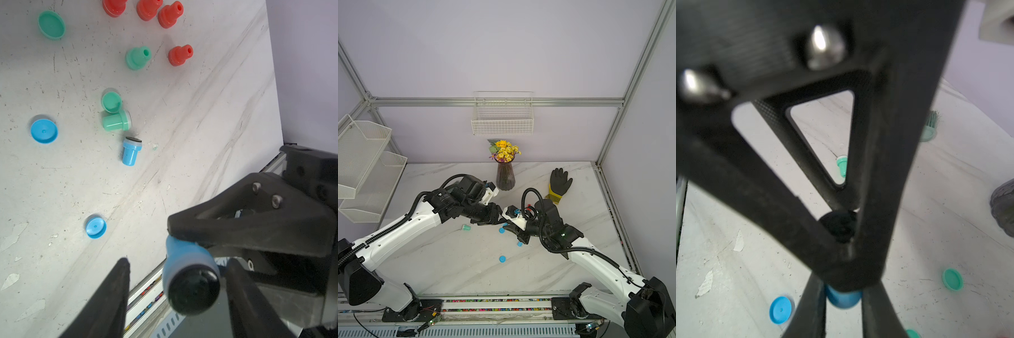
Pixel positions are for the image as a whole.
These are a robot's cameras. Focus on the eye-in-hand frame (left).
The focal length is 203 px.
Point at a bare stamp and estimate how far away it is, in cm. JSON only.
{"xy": [186, 257], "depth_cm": 9.3}
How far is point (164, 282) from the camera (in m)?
0.091
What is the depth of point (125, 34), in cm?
28.6
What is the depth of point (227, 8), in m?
0.406
